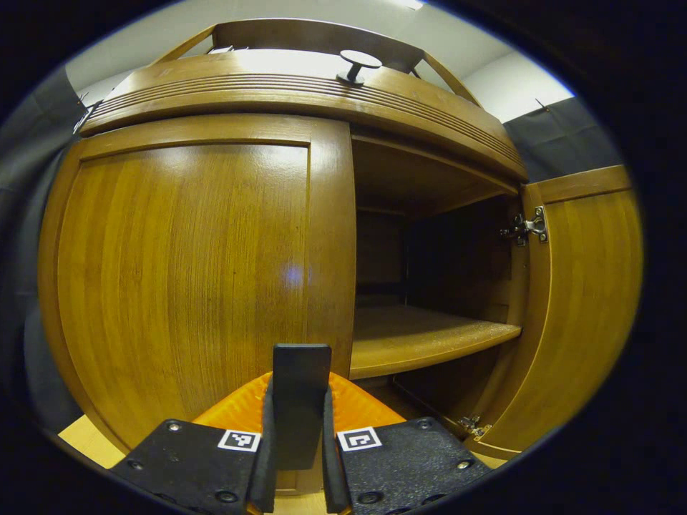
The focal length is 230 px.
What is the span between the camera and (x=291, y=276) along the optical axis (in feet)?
0.405

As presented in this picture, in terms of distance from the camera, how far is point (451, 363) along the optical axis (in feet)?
1.200

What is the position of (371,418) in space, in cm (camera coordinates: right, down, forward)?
(1.7, 8.0, 7.8)

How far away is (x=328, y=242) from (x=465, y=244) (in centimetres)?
32.9

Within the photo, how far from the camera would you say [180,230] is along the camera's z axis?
105 mm

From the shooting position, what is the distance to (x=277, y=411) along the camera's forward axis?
0.298 ft

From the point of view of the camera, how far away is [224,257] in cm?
11.2

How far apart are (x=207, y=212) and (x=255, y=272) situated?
48 mm

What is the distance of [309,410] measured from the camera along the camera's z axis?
0.095 meters

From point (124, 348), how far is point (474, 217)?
0.470 metres

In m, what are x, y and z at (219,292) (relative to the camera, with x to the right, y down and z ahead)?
(-0.067, 0.022, 0.110)

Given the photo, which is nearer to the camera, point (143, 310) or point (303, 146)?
point (143, 310)

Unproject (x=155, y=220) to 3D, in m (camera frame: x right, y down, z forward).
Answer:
(-0.108, -0.026, 0.099)

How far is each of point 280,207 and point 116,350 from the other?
15.8 cm

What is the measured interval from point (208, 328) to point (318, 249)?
8.2 cm

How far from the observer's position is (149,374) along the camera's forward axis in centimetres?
8.9

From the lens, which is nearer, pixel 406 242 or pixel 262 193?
pixel 262 193

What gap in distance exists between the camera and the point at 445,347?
205mm

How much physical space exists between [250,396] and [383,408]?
67 mm

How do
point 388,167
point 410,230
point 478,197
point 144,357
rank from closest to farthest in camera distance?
1. point 144,357
2. point 388,167
3. point 478,197
4. point 410,230

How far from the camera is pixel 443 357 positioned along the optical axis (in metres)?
0.192

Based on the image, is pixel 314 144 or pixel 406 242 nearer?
pixel 314 144

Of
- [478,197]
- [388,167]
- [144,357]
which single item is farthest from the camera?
[478,197]
